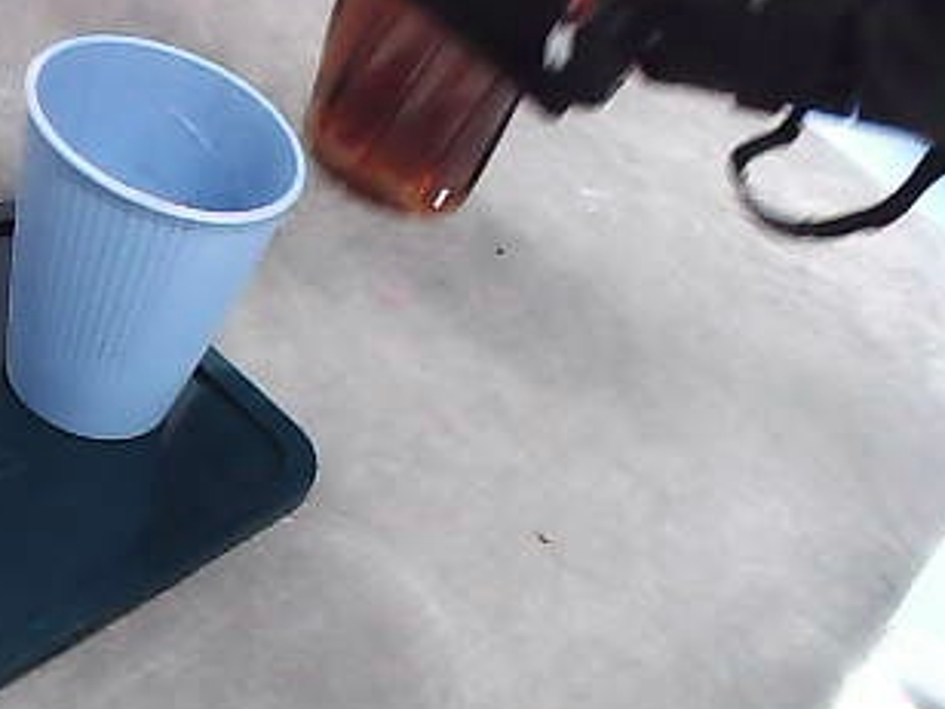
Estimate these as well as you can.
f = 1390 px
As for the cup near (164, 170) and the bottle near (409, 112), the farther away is the bottle.
